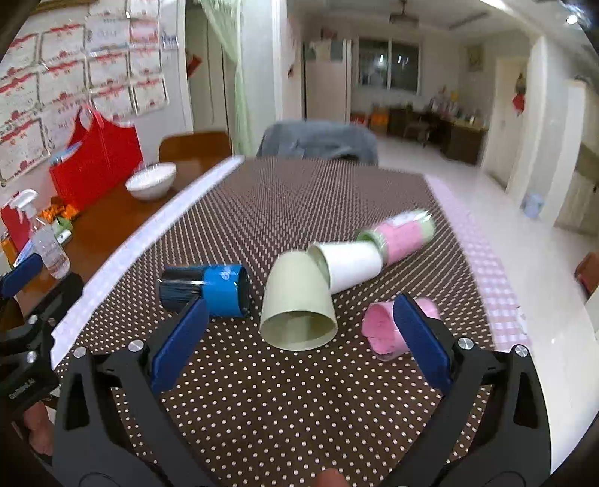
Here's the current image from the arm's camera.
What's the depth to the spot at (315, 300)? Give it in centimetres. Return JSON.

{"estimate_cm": 21.4}

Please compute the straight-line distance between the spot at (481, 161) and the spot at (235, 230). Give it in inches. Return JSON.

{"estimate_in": 163.7}

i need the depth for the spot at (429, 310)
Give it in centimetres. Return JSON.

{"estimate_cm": 21.0}

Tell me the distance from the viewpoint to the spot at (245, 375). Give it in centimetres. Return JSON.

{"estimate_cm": 20.9}

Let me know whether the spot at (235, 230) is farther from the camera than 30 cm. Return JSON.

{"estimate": true}

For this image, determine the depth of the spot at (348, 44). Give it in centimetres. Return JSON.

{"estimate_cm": 266.7}

